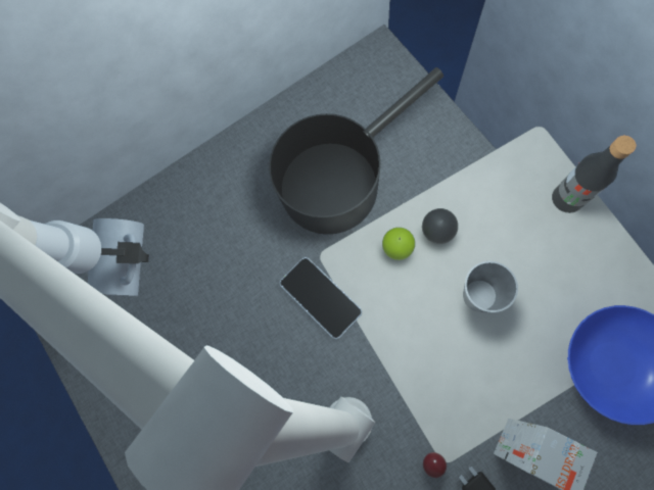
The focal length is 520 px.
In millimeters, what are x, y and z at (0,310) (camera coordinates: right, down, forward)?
(-1187, 240, 1903)

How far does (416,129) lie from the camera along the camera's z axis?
106.0 cm

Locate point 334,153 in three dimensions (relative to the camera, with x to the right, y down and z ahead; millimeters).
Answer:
(15, -184, 1055)

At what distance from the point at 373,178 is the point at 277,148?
7.98 inches

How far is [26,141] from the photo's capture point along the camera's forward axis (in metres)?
0.80

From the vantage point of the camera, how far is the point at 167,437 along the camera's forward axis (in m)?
0.26

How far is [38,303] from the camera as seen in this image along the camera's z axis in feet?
1.18

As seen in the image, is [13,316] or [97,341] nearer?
[97,341]

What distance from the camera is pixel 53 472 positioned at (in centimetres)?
174.3

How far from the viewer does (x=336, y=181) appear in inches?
40.93

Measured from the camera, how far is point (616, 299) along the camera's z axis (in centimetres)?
94.4

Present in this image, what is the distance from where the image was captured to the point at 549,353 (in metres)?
0.93

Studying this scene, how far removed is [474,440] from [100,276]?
668 mm

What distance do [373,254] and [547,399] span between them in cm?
39.6

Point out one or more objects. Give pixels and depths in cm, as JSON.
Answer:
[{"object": "ball", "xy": [439, 226], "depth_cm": 93.7}, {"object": "pot", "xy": [333, 165], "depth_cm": 104.9}, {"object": "box", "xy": [546, 454], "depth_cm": 69.9}, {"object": "phone", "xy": [321, 297], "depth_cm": 97.7}]

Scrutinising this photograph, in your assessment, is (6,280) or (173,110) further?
(173,110)

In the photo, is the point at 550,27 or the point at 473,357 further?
the point at 550,27

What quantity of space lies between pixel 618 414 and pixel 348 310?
1.571ft
